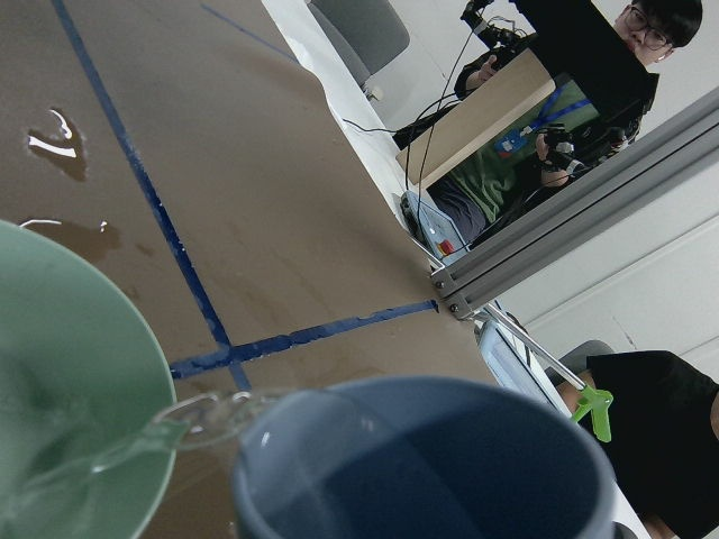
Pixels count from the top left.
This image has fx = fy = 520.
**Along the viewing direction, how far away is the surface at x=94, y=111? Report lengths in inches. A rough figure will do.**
12in or so.

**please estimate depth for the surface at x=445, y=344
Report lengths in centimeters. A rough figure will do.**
The camera is 55cm from the surface at x=445, y=344.

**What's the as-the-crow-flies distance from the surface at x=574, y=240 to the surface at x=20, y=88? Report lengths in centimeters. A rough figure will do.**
Estimated: 50cm.

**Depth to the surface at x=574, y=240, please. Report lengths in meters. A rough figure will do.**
Looks like 0.56m.

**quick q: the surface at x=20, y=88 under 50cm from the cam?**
yep

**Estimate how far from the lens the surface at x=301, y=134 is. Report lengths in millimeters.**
The surface at x=301, y=134 sits about 571mm away.

